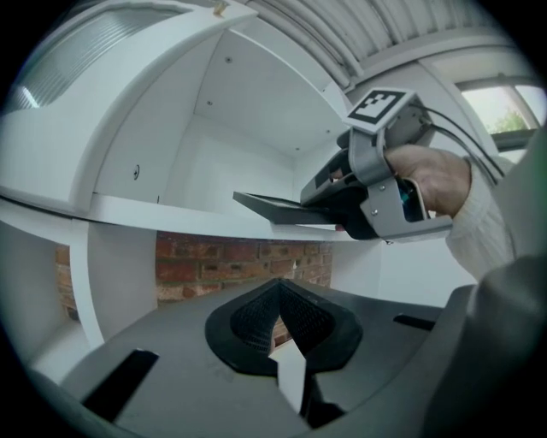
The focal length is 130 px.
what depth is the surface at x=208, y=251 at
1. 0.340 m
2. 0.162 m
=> 1
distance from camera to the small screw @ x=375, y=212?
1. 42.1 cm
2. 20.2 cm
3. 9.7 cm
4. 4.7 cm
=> 3
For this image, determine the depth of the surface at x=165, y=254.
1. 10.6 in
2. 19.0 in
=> 1
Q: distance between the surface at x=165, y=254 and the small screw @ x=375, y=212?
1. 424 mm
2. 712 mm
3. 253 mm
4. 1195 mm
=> 1
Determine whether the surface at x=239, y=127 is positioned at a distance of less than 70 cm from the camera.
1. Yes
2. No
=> 1
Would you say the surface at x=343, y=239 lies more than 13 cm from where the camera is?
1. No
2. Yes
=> 2
